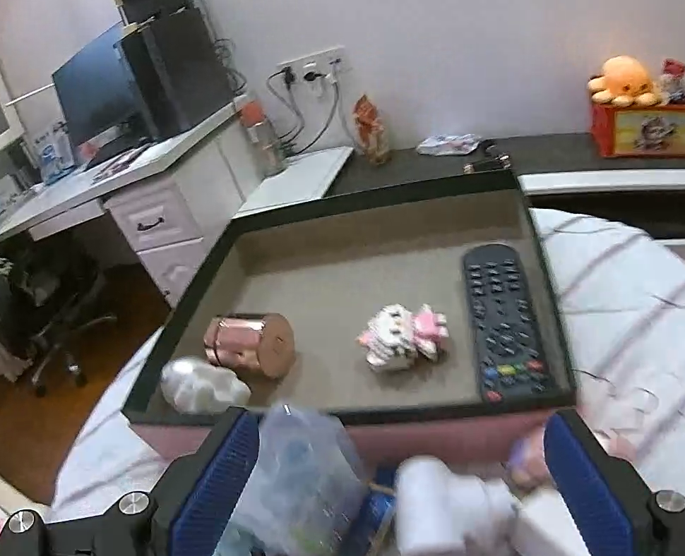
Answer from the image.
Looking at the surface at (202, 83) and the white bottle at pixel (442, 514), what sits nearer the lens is the white bottle at pixel (442, 514).
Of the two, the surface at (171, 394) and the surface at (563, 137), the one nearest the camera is the surface at (171, 394).
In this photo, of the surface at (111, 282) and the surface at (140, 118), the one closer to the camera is the surface at (140, 118).
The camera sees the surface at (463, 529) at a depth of 15.4 cm.
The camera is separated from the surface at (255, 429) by 11.2 cm.
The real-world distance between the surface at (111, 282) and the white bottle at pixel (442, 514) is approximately 251.3 cm.
